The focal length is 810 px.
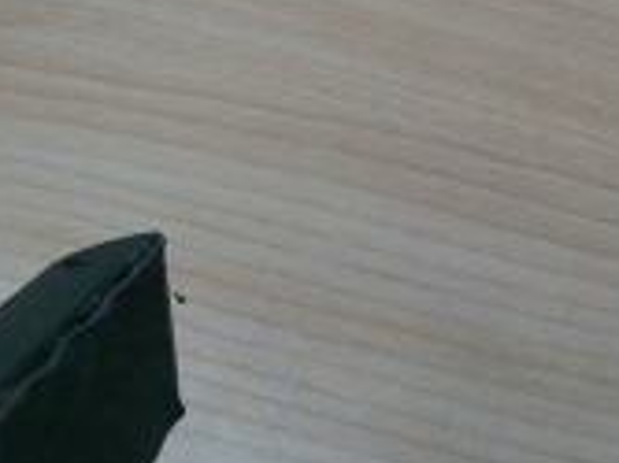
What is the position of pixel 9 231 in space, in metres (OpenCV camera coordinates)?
(-0.058, 0.000, 0.171)

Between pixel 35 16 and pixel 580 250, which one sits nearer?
pixel 580 250

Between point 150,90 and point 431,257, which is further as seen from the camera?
point 150,90

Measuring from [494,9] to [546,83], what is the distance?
0.030 metres

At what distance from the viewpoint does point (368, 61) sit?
0.641 feet

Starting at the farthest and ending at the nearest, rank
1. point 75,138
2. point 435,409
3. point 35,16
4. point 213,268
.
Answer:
1. point 35,16
2. point 75,138
3. point 213,268
4. point 435,409

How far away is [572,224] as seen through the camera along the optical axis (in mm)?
162

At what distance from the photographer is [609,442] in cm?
13.3

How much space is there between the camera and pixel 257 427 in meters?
0.141

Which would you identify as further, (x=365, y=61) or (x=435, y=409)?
(x=365, y=61)

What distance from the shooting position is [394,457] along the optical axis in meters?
0.135

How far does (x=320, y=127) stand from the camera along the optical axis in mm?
183

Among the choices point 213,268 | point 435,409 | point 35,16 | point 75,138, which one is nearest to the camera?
point 435,409

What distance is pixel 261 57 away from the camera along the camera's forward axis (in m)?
0.198

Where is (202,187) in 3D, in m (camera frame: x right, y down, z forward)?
(-0.021, -0.009, 0.174)

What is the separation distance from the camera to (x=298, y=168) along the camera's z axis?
0.577 feet

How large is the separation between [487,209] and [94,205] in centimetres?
8.0

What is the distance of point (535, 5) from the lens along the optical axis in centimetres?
20.6

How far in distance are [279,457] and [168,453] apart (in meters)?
0.018

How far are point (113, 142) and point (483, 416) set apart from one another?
10.0 cm

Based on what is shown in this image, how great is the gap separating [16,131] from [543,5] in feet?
0.430

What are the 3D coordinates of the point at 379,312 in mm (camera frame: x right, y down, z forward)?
(14, 15, 153)
